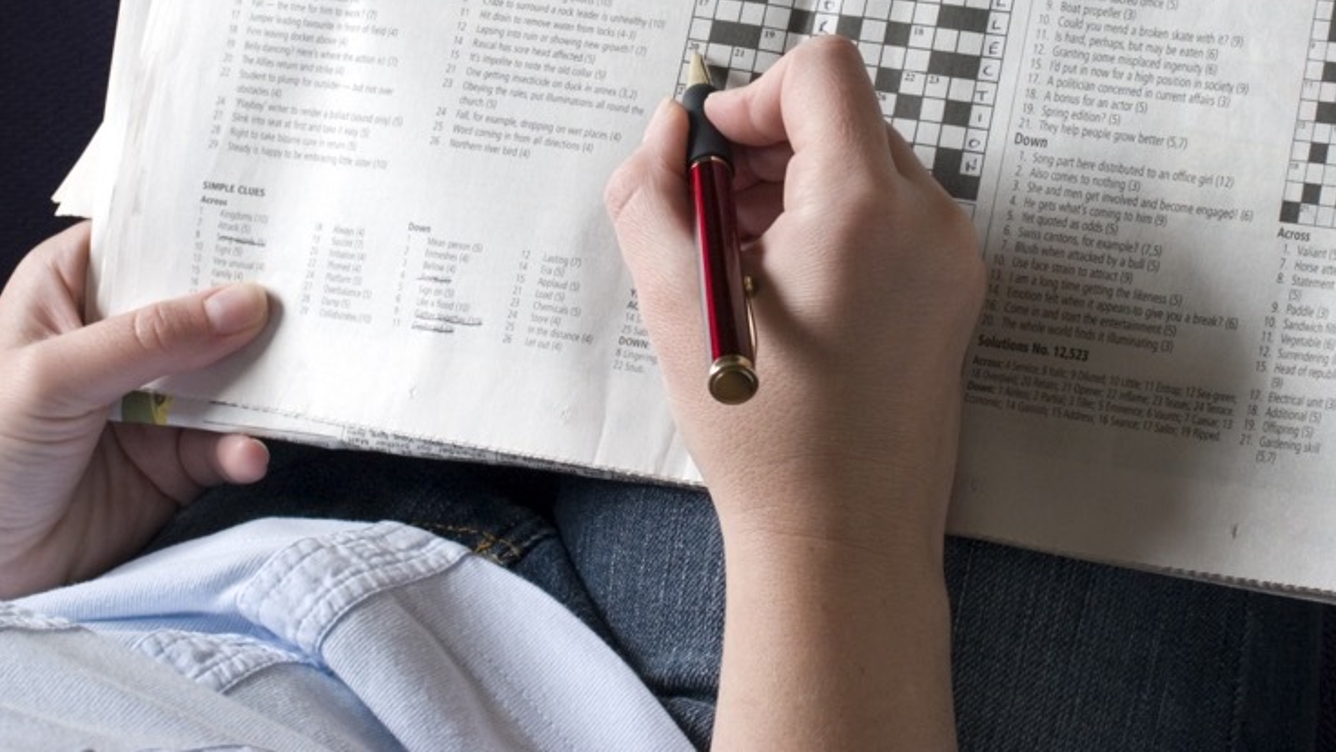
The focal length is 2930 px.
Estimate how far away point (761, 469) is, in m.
0.72
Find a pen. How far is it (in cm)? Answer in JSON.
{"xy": [717, 246], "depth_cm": 71.9}
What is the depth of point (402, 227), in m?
0.81
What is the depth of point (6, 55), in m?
0.94
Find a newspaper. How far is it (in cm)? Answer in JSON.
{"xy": [1030, 46], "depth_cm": 78.8}
